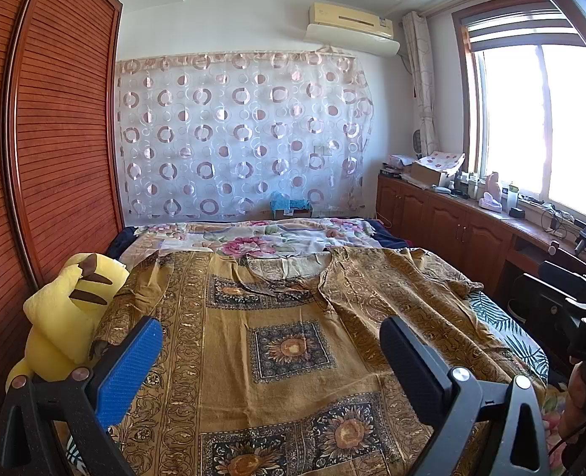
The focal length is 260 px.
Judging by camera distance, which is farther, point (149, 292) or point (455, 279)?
point (455, 279)

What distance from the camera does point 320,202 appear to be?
7.493 ft

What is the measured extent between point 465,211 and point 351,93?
1.375m

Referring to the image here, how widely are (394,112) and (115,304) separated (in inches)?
101.28

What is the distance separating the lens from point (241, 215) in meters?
2.183

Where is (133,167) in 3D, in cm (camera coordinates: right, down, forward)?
(-132.4, -61.3, 185.4)

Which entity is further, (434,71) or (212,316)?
(434,71)

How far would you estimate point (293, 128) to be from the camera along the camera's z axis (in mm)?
2035

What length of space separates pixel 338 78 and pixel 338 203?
3.726 ft

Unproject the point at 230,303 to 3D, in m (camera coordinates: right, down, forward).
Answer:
(-0.094, 0.100, 0.380)

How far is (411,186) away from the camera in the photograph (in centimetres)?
190.6

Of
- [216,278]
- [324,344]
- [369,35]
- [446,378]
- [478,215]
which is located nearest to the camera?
[446,378]

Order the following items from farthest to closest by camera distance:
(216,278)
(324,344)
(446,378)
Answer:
(216,278), (324,344), (446,378)

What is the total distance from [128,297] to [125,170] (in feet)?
6.659

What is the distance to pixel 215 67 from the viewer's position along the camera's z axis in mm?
1725

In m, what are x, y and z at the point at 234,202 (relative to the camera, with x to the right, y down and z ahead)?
(-0.481, -0.299, 2.136)

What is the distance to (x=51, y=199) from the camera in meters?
0.574

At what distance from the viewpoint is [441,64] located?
63.88 inches

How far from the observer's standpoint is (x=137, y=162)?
1848 mm

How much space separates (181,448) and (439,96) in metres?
2.585

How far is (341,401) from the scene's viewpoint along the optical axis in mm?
229

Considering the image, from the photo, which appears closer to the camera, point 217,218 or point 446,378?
point 446,378

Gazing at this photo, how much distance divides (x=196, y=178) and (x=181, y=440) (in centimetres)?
207.0
